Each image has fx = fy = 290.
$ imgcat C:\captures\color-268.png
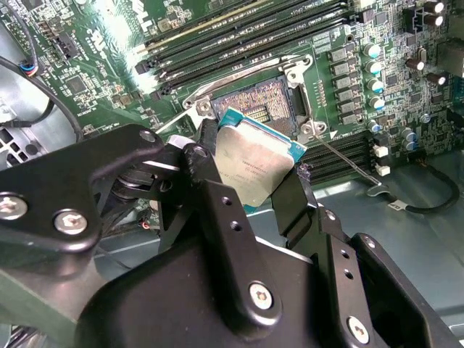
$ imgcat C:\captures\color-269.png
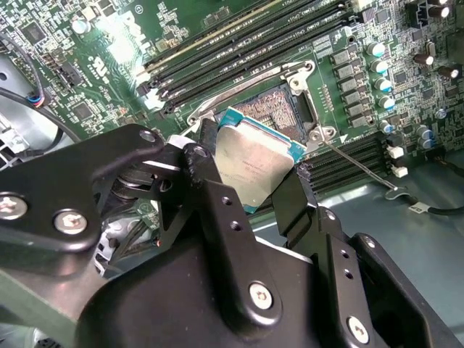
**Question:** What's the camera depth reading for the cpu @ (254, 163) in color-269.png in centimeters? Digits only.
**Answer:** 14.9

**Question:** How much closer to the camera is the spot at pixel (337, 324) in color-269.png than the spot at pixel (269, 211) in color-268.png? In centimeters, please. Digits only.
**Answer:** 20.9

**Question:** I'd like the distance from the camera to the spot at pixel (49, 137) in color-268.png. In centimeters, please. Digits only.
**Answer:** 25.8

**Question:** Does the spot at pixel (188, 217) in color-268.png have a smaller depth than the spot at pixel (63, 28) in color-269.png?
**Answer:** yes

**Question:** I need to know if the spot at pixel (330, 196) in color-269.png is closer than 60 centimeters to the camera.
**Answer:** yes

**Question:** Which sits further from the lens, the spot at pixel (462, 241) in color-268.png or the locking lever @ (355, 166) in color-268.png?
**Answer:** locking lever @ (355, 166) in color-268.png

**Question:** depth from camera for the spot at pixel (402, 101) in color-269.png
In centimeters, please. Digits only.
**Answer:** 21.6

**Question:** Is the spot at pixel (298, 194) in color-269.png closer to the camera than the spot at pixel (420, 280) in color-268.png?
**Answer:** yes

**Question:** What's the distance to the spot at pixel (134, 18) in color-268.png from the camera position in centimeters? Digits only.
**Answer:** 19.3

